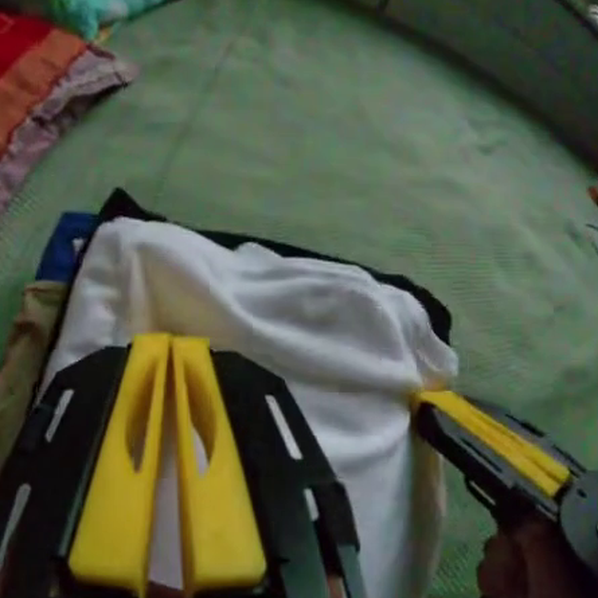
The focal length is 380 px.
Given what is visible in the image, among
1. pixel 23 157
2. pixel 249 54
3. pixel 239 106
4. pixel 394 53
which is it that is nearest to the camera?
pixel 23 157

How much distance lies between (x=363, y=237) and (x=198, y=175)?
21.3cm

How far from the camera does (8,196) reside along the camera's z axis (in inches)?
12.61

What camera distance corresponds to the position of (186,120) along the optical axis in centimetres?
49.1

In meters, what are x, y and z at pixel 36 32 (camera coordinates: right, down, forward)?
(-0.308, -0.382, 0.361)

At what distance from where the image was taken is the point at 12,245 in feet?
0.987

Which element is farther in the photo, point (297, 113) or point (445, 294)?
point (297, 113)

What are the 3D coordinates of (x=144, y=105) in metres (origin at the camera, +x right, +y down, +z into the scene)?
(-0.200, -0.287, 0.481)

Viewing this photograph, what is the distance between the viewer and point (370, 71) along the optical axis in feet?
2.710

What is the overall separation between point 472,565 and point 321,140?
0.586 m

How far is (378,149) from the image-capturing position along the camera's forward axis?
612 mm

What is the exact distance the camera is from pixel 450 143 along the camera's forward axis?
2.527 ft

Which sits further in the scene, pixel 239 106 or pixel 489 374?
pixel 239 106

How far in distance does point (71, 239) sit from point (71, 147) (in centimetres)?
22.7

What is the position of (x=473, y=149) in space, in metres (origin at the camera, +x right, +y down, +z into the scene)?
(0.409, -0.336, 0.816)

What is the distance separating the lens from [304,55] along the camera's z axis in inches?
29.38

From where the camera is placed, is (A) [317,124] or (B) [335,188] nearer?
(B) [335,188]

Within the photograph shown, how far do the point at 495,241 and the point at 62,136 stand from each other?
2.195ft

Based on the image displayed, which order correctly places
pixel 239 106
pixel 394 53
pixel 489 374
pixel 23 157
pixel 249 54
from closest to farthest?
1. pixel 23 157
2. pixel 489 374
3. pixel 239 106
4. pixel 249 54
5. pixel 394 53

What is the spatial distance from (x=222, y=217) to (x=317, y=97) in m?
0.379

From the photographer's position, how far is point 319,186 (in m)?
0.506

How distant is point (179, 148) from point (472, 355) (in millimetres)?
443

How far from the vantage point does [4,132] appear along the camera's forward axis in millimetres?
307
